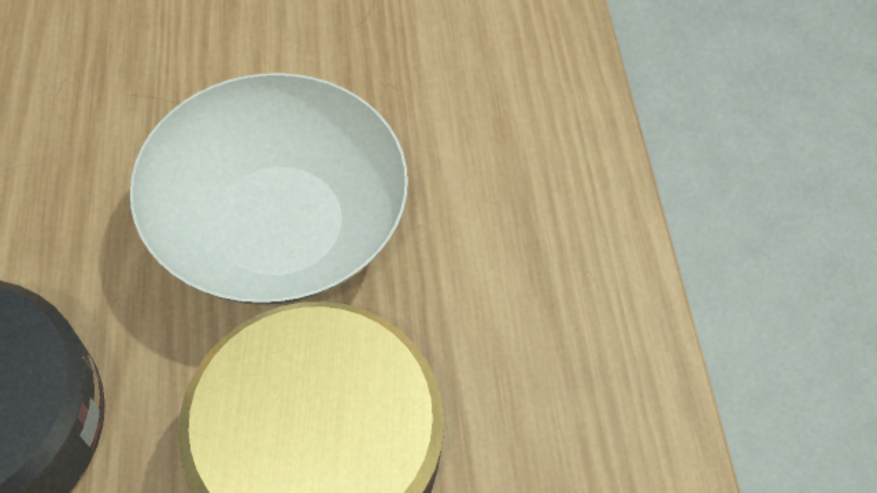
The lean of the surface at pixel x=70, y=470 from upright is 0°.
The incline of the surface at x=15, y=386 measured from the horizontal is 0°.
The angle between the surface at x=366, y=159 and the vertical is 44°.
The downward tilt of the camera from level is 60°.
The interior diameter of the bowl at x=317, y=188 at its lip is 100 millimeters.
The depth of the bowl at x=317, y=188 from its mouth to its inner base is 28 millimeters.
